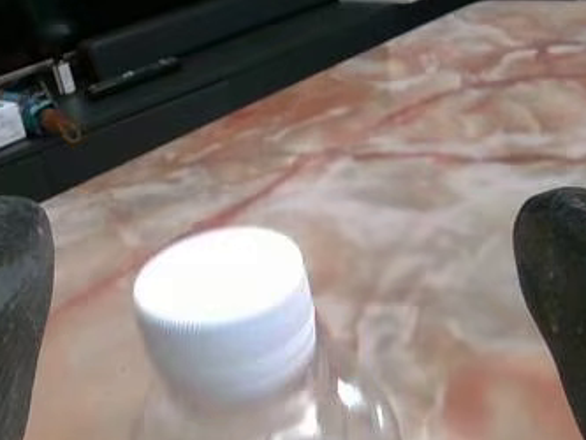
Q1. Estimate depth: pixel x=504, y=69. [m]
A1. 0.583

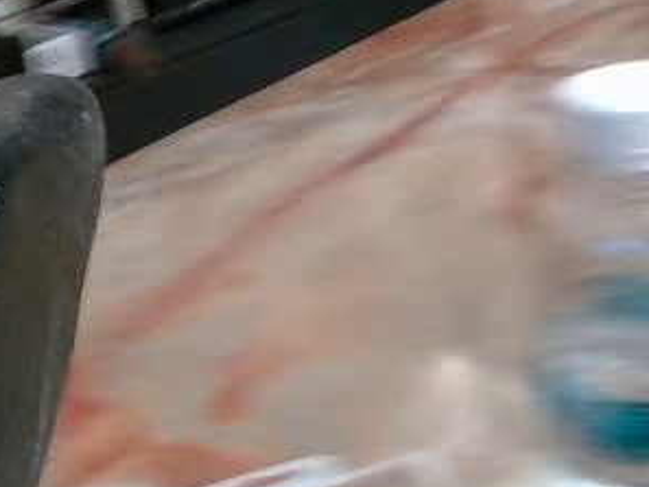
Q2. Estimate depth: pixel x=425, y=210. [m]
A2. 0.435

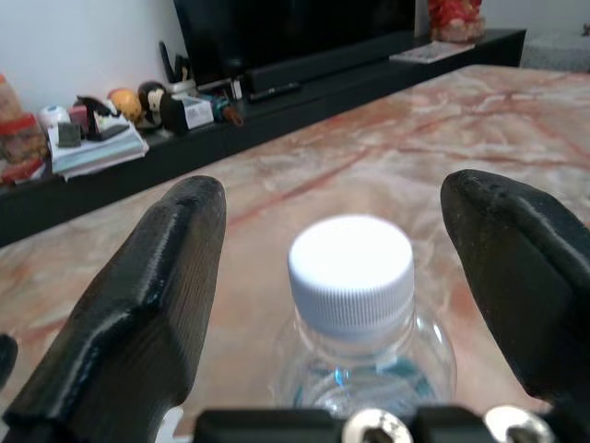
Q3. Estimate depth: pixel x=341, y=121. [m]
A3. 0.544

